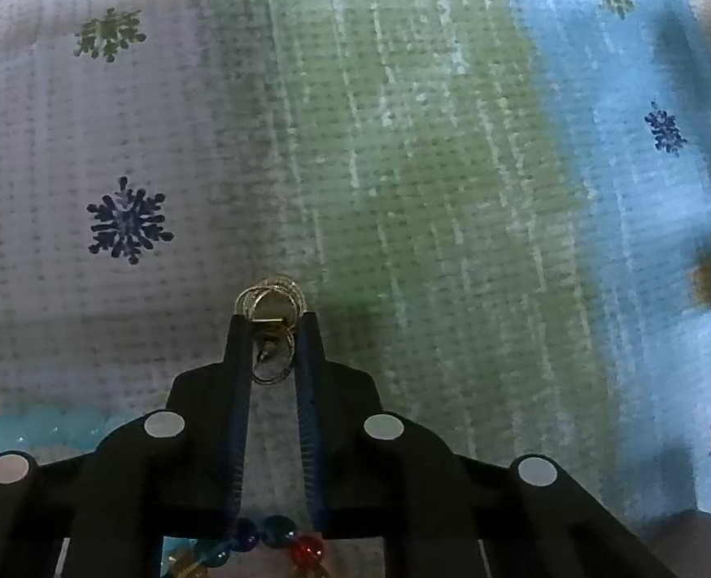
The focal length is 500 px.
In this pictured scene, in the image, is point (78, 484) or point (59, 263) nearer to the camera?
point (78, 484)

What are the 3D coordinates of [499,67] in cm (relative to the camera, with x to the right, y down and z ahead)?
(5.0, -7.1, 15.0)

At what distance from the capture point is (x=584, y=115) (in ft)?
0.509

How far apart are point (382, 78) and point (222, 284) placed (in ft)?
0.253

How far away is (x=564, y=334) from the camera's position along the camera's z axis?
0.487 feet

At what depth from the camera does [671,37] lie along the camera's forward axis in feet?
0.559

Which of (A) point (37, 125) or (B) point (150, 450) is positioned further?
(A) point (37, 125)

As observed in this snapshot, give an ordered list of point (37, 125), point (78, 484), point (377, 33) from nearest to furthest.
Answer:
point (78, 484) → point (37, 125) → point (377, 33)

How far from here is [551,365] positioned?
14.7 cm

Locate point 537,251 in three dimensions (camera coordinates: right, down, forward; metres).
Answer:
(0.057, -0.010, 0.148)

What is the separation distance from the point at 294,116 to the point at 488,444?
0.111 metres

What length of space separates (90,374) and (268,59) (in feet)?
0.339

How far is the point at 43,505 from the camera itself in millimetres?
63

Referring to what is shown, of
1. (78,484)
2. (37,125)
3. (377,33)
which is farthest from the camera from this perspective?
(377,33)

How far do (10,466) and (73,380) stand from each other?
0.059 m

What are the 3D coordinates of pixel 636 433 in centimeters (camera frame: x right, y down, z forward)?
(10.0, 5.3, 15.1)

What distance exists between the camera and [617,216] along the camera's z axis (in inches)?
6.10

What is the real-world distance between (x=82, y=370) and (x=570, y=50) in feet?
0.625

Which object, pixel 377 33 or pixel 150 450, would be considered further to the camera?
pixel 377 33

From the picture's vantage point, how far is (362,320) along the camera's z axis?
0.137 metres

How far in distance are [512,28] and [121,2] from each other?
5.24 inches

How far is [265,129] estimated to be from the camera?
13.3cm

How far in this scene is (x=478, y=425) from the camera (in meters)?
0.141
